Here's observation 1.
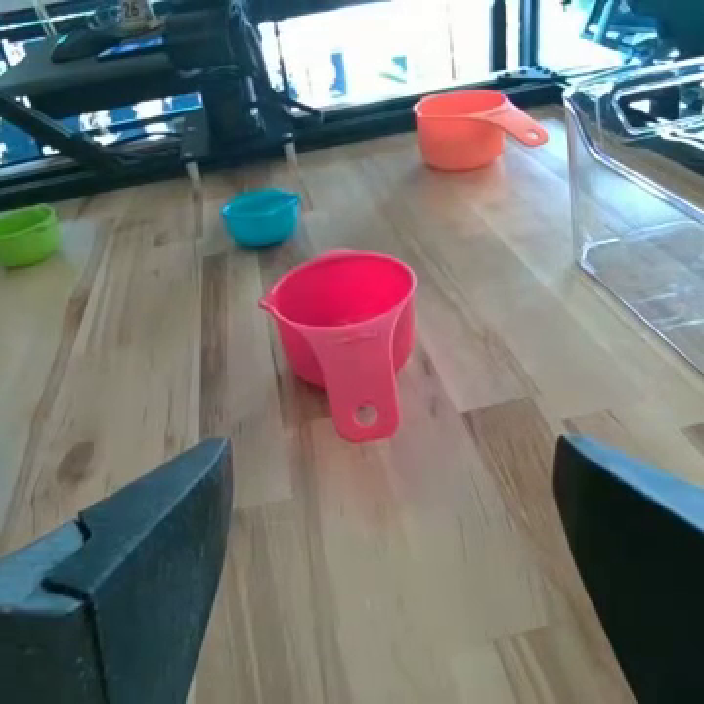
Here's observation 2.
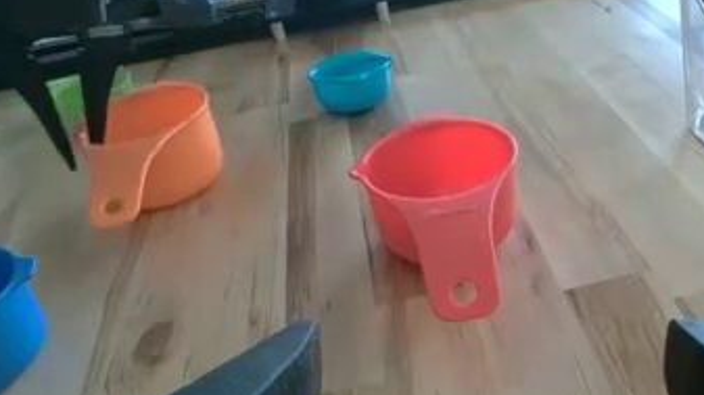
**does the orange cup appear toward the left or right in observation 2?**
Left

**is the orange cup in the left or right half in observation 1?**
Right

